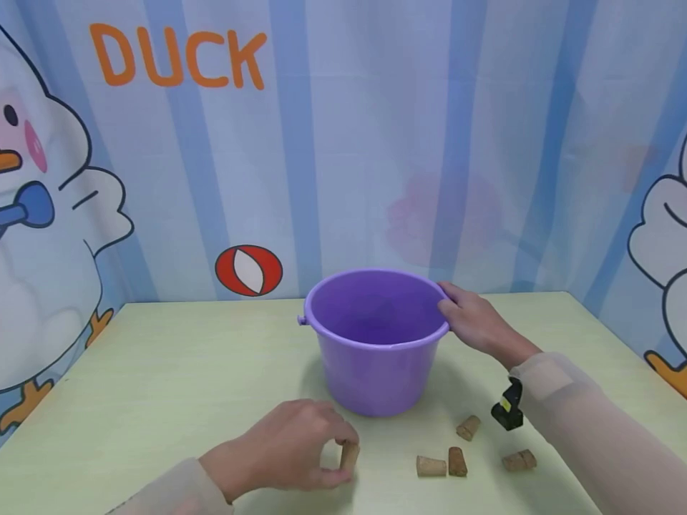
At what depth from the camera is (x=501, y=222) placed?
752 mm

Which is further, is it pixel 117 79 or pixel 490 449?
pixel 117 79

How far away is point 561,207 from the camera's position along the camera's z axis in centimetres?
73.8

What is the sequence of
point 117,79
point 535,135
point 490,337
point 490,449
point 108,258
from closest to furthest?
point 490,337 → point 490,449 → point 117,79 → point 535,135 → point 108,258

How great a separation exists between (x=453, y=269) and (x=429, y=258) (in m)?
0.06

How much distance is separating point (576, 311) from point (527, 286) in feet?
0.40

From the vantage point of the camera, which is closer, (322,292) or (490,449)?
(490,449)

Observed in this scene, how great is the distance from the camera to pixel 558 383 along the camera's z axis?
0.36 meters

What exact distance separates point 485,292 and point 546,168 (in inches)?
12.27

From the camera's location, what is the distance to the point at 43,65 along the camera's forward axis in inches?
22.59

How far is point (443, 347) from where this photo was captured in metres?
0.72

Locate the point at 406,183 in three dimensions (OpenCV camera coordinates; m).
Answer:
(0.119, -0.155, 0.708)

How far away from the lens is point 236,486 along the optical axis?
13.44 inches

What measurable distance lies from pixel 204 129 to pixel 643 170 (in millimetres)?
752

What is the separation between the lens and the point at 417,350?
518 mm

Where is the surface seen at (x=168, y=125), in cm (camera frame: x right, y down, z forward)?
(-30.0, -25.0, 62.6)

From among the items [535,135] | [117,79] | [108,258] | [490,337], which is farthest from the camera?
[108,258]

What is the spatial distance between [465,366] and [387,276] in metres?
0.23

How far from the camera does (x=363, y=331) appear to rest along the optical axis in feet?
2.05

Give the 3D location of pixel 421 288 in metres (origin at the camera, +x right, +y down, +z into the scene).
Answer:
(0.125, 0.055, 0.594)

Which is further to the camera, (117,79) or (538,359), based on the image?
(117,79)

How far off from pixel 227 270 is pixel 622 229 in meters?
0.76

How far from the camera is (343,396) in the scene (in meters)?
0.54
